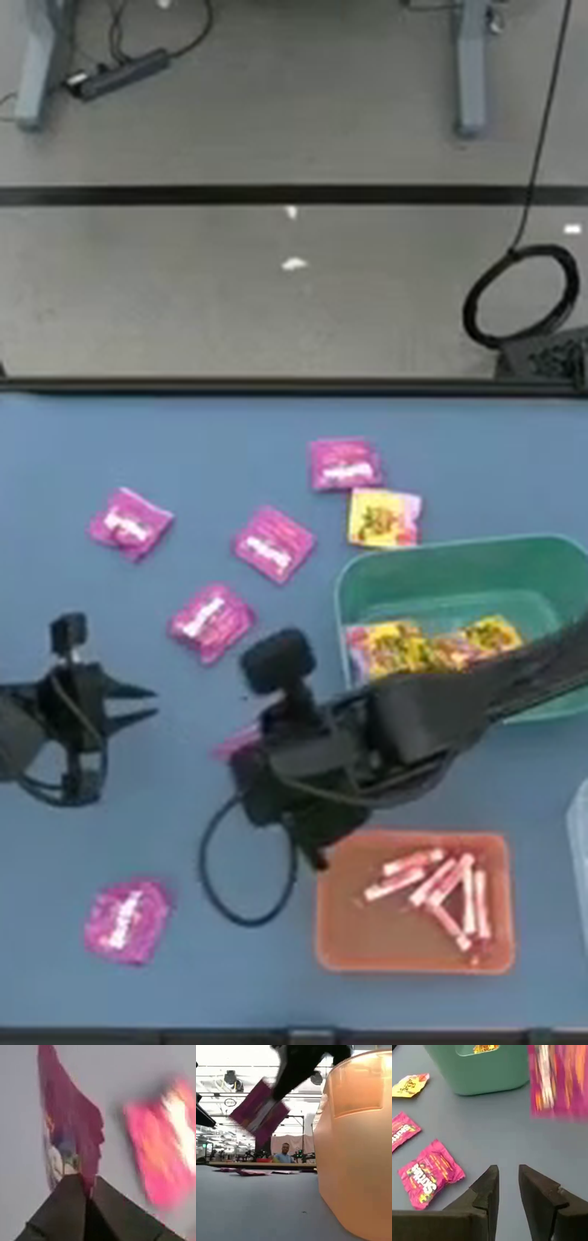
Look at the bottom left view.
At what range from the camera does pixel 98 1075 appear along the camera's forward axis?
0.890 ft

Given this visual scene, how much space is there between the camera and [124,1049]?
0.929 ft

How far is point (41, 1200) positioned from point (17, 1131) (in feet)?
0.153

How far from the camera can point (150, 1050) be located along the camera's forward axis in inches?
11.69

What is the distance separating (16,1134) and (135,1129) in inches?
3.49

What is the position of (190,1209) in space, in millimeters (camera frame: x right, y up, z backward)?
(71, -52, -329)

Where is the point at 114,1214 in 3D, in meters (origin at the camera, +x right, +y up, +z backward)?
(0.003, -0.014, -0.083)

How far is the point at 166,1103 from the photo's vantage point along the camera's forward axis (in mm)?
300

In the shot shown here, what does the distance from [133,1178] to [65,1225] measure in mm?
220

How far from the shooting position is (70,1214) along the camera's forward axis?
81 mm

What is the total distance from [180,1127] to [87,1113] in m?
0.210

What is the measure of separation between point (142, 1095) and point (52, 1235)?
23.2 centimetres

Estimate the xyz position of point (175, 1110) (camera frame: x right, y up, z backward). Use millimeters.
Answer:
(56, 25, -303)

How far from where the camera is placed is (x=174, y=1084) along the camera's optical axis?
0.313 meters

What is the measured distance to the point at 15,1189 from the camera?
24.0 centimetres

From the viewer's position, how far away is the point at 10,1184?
23.7 cm

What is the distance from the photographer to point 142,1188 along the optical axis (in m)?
0.298
